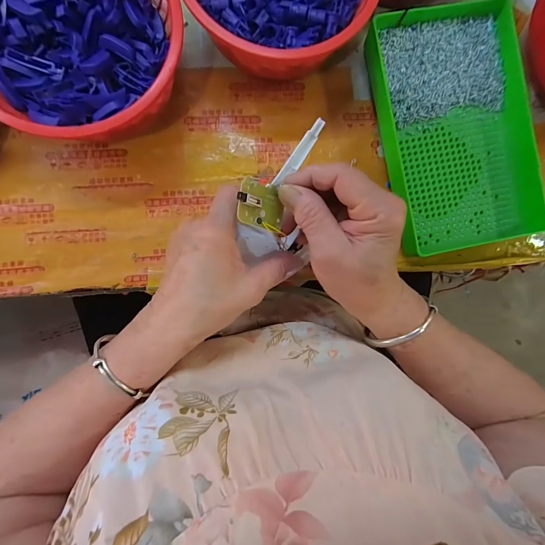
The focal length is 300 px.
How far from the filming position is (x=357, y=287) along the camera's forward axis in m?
0.220

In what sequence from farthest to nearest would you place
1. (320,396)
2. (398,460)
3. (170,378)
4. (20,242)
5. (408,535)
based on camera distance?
1. (20,242)
2. (170,378)
3. (320,396)
4. (398,460)
5. (408,535)

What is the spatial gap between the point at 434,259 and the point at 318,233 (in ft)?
0.651

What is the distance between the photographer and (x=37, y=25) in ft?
0.867

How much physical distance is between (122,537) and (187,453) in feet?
0.144

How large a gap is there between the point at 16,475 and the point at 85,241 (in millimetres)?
205

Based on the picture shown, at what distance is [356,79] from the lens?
13.26 inches

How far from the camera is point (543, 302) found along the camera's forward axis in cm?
117.6

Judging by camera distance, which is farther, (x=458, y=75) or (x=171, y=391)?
(x=458, y=75)

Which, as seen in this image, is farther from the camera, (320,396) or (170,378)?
(170,378)

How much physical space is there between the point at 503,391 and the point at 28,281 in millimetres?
471

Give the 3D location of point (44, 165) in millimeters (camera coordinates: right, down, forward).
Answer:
(-235, -111, 321)

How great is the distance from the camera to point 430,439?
183 millimetres

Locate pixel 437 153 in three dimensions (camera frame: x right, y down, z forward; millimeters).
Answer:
(180, -130, 329)

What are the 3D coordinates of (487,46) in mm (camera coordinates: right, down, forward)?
(226, -237, 318)

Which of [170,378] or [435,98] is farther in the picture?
[435,98]

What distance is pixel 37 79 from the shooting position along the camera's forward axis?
0.268m

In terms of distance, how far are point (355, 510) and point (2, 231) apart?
0.391 meters

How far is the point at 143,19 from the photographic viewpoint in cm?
28.4

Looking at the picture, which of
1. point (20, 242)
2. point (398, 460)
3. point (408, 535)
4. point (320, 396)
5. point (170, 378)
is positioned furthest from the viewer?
point (20, 242)

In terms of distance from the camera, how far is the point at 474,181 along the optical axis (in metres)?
0.332

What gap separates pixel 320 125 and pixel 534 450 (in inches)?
11.65

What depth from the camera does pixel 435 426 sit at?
7.68 inches
